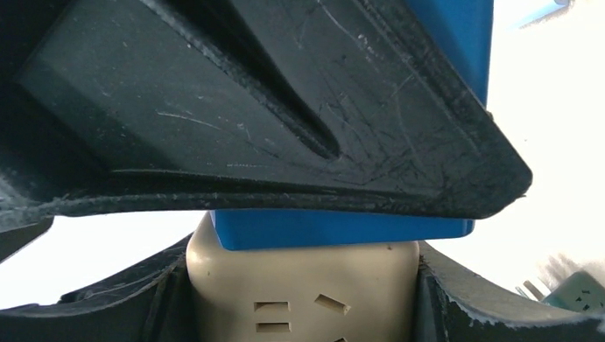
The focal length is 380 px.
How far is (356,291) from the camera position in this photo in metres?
0.086

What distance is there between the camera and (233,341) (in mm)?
91

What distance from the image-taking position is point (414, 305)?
0.099 meters

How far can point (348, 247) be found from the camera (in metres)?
0.083

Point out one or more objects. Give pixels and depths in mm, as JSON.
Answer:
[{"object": "beige cube", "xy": [303, 327], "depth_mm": 88}]

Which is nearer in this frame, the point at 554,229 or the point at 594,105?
the point at 594,105

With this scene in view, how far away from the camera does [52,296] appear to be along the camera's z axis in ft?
1.966

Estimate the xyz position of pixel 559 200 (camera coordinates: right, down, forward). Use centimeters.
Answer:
(20.7, 2.4, 28.7)

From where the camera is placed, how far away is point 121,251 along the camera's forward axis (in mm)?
650

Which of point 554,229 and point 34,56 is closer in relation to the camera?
point 34,56

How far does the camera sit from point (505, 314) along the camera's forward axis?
0.059 m

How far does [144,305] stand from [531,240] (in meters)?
0.335

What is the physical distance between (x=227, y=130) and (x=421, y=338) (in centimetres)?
7.3

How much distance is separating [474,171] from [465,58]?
0.068 feet

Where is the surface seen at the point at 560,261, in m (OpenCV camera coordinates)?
(0.215, 0.076, 0.297)

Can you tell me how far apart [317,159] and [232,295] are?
0.136 ft

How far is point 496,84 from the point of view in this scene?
1.017 ft

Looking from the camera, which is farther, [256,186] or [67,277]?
[67,277]
